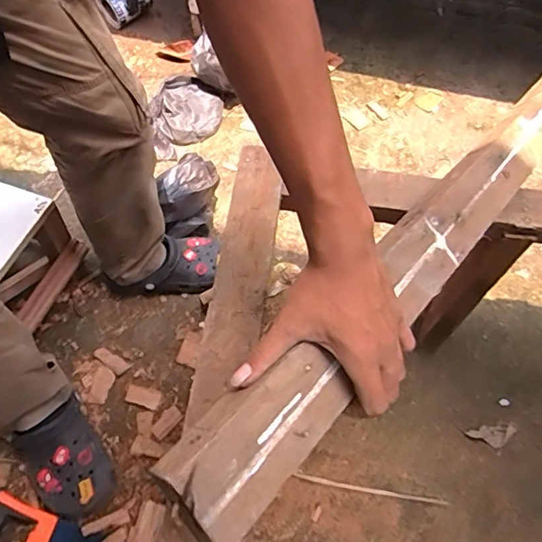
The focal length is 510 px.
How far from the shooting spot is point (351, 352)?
387mm

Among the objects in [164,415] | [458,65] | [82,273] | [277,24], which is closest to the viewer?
[277,24]

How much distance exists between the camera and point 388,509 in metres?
0.864

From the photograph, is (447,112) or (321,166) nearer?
(321,166)

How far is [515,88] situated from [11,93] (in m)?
1.198

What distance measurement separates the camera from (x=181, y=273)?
962 mm

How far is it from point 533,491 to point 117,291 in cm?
77.8

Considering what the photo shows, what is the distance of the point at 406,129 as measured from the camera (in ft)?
3.995

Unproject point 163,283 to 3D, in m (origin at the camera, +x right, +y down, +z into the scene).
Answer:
(-0.198, 0.016, 0.956)

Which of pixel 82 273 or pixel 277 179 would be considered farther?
pixel 82 273

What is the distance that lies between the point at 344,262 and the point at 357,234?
23mm

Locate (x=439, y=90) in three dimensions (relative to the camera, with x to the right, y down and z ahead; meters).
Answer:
(0.442, -0.477, 1.290)

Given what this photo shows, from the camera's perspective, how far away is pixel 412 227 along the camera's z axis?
49.1 centimetres

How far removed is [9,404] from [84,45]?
0.504 metres

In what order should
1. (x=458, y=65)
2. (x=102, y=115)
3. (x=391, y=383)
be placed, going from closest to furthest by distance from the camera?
(x=391, y=383)
(x=102, y=115)
(x=458, y=65)

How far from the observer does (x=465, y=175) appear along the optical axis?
1.799 ft

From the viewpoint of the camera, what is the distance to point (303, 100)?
0.335 metres

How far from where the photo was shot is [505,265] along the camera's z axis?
702 millimetres

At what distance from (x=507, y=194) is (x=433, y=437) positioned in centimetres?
49.3

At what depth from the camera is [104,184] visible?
71.2 cm

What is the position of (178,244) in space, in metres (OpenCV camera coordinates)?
(-0.176, -0.055, 0.975)

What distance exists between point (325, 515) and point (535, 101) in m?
0.671

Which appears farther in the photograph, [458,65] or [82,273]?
[458,65]
